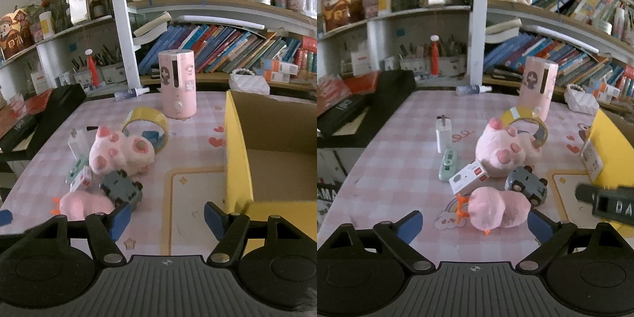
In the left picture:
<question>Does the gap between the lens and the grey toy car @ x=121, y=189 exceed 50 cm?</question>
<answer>no</answer>
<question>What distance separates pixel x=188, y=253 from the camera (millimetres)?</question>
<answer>200 mm</answer>
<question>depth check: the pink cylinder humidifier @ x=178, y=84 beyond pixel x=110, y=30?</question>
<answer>no</answer>
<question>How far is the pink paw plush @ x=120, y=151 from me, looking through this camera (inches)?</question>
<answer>10.8 in</answer>
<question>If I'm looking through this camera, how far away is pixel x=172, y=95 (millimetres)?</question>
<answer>406 mm</answer>
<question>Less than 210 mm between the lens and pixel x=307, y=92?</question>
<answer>no</answer>
